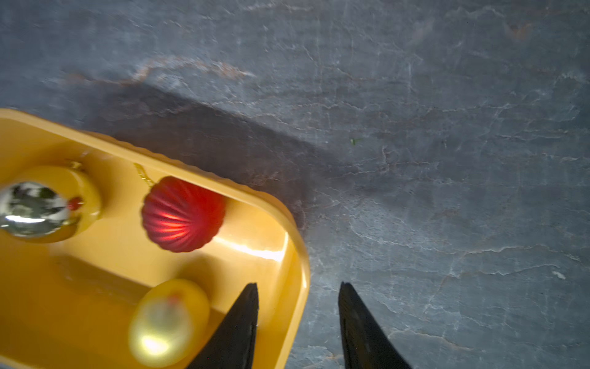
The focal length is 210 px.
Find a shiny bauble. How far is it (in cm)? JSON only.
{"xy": [171, 315], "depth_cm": 15.6}
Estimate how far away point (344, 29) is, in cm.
17.1
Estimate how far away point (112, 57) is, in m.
0.179
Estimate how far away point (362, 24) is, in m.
0.170
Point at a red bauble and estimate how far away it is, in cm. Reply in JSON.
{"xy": [183, 212], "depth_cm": 14.2}
